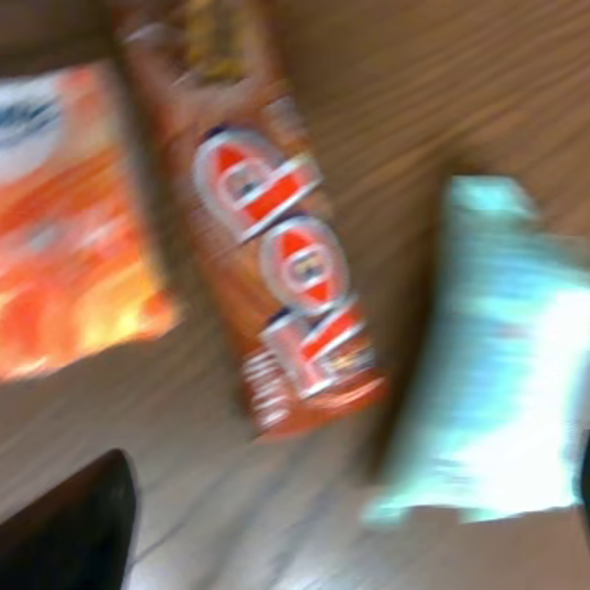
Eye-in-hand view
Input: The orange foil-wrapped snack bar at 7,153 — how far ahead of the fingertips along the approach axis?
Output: 0.064 m.
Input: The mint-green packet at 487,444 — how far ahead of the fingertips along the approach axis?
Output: 0.078 m.
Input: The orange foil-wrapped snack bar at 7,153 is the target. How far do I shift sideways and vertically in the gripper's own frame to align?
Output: Left by 0.086 m, then up by 0.048 m.
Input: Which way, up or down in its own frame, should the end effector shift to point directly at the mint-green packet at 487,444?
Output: Down.
